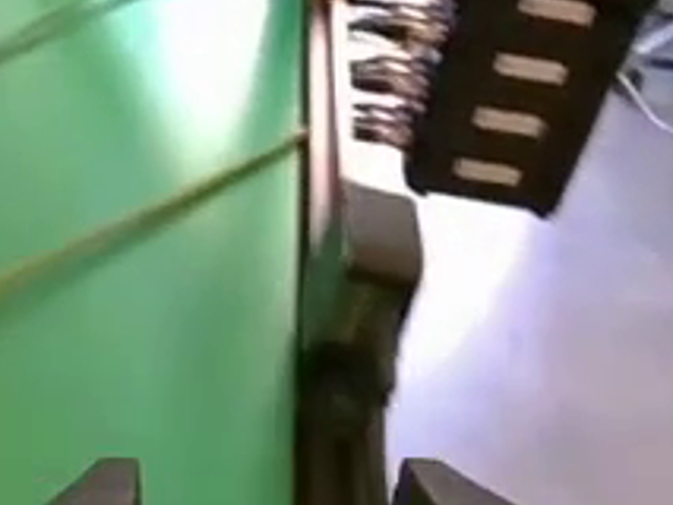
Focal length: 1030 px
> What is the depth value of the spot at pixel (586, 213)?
About 2.242 m.
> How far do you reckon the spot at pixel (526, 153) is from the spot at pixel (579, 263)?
The distance is about 1.324 m.
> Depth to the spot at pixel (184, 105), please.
Estimated at 0.472 m.
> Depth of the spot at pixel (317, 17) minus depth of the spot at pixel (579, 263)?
Approximately -1.492 m.
